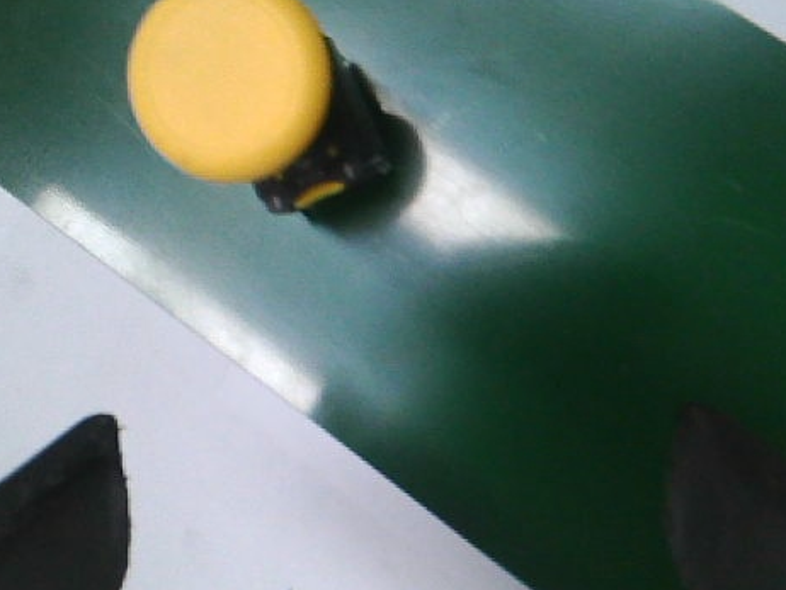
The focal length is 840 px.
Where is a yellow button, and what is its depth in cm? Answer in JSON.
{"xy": [227, 60], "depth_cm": 15.1}
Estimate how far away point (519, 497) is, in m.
0.216
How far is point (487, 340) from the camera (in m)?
0.219
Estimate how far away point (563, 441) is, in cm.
21.5
